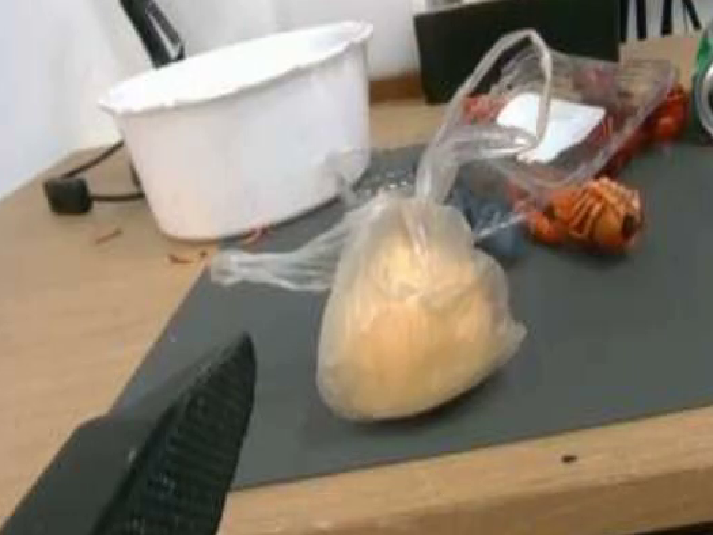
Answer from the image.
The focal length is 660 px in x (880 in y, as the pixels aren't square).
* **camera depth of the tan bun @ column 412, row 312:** 10.8 inches
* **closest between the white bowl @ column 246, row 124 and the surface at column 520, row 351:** the surface at column 520, row 351
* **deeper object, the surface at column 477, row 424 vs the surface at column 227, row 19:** the surface at column 227, row 19
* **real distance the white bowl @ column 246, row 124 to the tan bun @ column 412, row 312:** 10.5 inches
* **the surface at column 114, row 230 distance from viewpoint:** 25.4 inches
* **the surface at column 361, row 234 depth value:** 12.0 inches
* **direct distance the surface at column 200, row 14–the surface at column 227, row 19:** 1.3 inches
